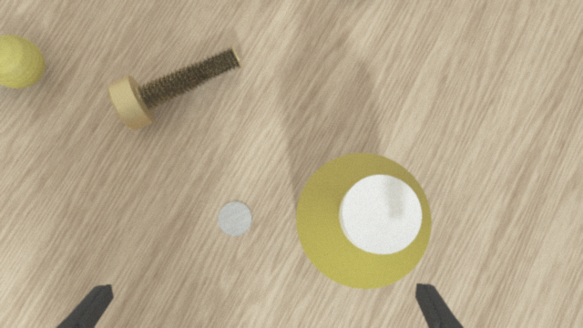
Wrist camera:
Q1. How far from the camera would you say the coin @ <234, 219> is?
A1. 298 mm

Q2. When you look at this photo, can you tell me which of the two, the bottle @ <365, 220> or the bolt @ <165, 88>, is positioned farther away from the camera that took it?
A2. the bolt

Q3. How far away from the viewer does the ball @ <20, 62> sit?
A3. 292 mm

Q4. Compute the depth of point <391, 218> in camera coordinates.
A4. 152 mm

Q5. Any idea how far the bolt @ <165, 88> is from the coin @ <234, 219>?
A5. 108 mm

